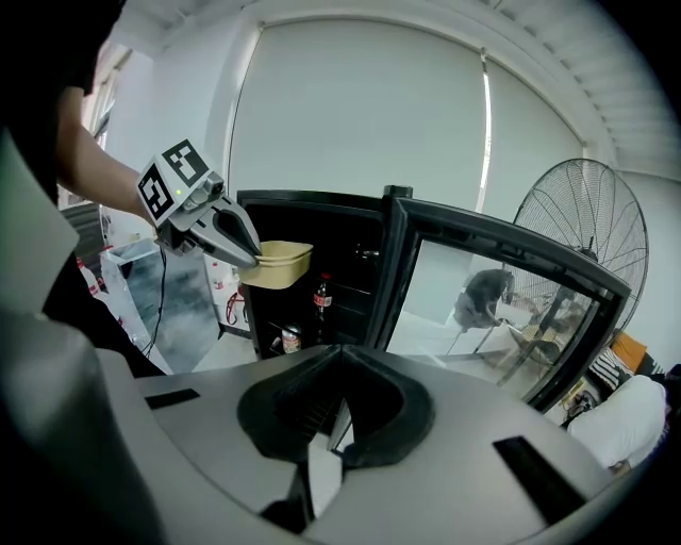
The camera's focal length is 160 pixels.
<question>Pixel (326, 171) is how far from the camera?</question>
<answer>91.6 cm</answer>
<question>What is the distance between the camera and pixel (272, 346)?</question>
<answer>54.8 cm</answer>
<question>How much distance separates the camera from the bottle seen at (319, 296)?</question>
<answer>49.1 cm</answer>
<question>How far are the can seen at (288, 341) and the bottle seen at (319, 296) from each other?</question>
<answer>18.7 cm</answer>
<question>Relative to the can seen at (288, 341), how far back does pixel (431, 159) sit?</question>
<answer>34.9 cm</answer>
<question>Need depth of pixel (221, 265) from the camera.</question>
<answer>102.6 cm</answer>
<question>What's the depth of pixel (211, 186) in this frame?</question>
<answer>15.8 cm</answer>
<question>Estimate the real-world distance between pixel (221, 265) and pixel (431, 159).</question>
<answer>162.9 cm</answer>
